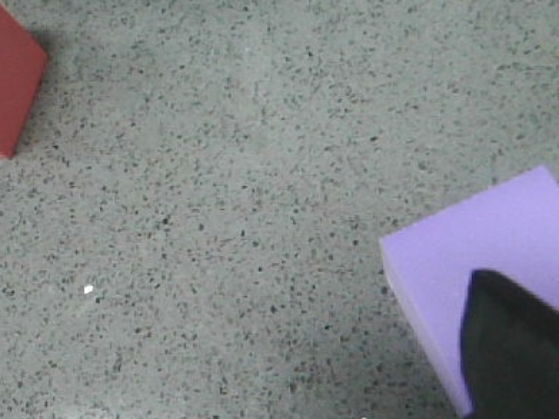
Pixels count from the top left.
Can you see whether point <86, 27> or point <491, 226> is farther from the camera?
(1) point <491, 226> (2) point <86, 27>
(2) point <86, 27>
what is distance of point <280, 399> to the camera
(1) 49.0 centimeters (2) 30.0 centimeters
(2) 30.0 centimeters
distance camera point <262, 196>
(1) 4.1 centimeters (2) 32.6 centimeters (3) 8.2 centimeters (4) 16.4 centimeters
(2) 32.6 centimeters
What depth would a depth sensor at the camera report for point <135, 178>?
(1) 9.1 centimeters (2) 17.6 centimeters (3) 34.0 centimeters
(3) 34.0 centimeters
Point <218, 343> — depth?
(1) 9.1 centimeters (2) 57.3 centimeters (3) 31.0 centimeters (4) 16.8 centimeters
(3) 31.0 centimeters
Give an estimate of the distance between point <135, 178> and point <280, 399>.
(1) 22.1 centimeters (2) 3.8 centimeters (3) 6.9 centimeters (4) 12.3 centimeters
(4) 12.3 centimeters
